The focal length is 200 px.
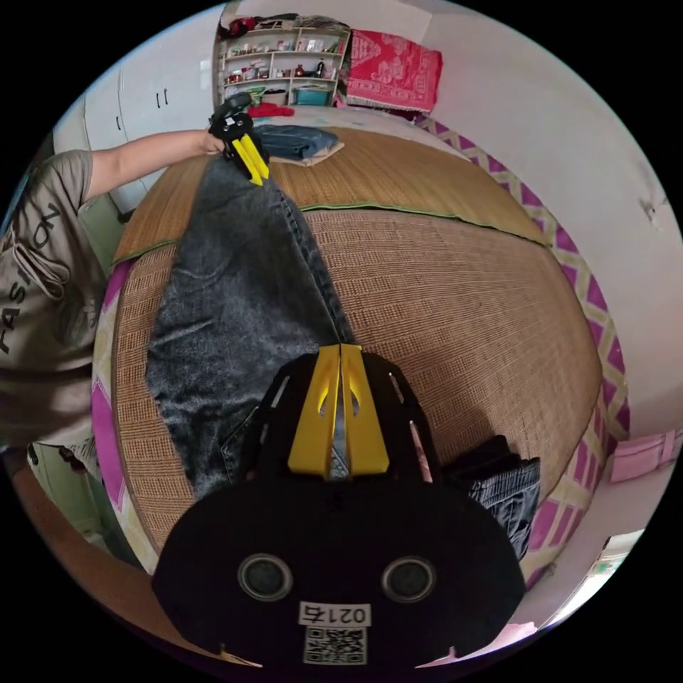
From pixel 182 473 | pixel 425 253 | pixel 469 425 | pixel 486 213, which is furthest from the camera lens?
pixel 486 213

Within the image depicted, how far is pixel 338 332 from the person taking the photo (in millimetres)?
430

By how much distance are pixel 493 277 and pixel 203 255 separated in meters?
1.02

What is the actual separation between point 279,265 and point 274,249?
2.19 inches

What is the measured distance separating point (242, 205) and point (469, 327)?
79.8 cm

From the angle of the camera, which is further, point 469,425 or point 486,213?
point 486,213

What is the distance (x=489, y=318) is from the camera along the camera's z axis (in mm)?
572

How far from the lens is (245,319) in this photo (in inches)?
16.02

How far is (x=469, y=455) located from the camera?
408mm

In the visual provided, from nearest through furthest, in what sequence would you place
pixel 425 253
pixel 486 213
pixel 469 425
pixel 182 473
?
pixel 182 473 → pixel 469 425 → pixel 425 253 → pixel 486 213

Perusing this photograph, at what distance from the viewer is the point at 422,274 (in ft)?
1.86

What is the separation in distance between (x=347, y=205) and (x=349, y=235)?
170 mm

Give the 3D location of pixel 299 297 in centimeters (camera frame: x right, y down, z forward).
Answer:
(-9.6, -11.7, 43.8)

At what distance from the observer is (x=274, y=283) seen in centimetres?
43.9

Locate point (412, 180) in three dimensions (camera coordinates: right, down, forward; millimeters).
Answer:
(373, -899, 815)

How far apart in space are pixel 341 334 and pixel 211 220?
53.5 cm

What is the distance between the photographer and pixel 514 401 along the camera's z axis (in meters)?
0.49

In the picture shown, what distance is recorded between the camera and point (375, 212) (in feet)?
2.08

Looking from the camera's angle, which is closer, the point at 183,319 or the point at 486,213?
the point at 183,319

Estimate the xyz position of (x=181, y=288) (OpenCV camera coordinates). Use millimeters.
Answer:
(-408, -153, 400)

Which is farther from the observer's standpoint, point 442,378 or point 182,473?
point 442,378

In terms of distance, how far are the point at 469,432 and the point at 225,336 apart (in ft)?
2.06

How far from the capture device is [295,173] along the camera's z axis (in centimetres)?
66.4
